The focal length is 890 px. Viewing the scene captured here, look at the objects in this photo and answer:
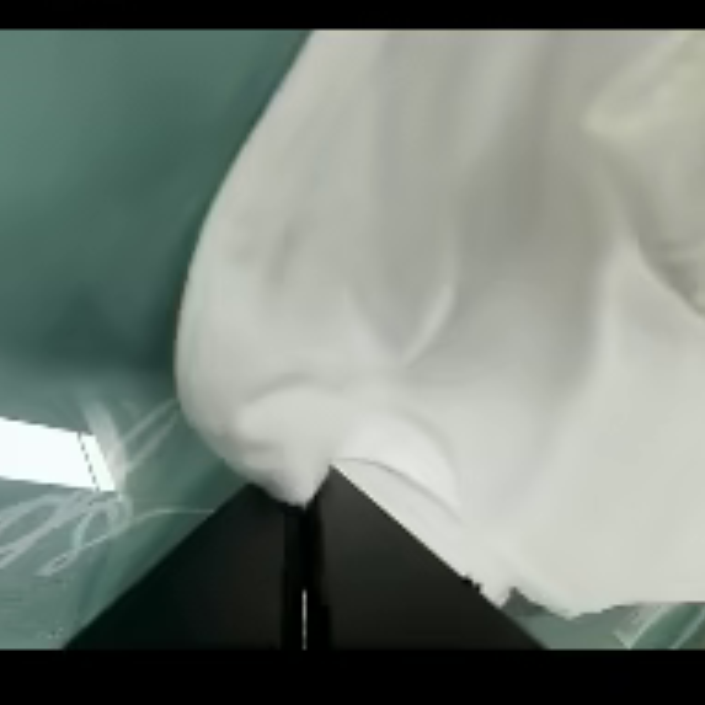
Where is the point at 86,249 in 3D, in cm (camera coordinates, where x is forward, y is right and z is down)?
(13.2, -4.0, -1.6)

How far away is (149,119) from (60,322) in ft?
0.114

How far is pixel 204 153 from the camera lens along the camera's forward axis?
0.444 ft

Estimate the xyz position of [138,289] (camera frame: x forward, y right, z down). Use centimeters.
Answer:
(14.2, -3.5, -1.0)

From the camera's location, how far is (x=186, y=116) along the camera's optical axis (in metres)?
0.130

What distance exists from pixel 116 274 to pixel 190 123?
1.04 inches

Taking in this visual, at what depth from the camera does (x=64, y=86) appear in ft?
0.380

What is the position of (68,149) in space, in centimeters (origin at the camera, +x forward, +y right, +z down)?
(12.1, -3.9, -2.8)

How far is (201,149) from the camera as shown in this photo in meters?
0.135

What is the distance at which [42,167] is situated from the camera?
120 mm

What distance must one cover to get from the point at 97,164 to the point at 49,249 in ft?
0.048

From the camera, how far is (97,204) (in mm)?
129

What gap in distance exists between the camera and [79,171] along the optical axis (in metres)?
0.124

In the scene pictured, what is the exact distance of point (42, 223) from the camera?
12.5 cm

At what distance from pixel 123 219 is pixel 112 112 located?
0.017 meters

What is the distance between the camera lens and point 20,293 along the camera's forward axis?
0.425 feet
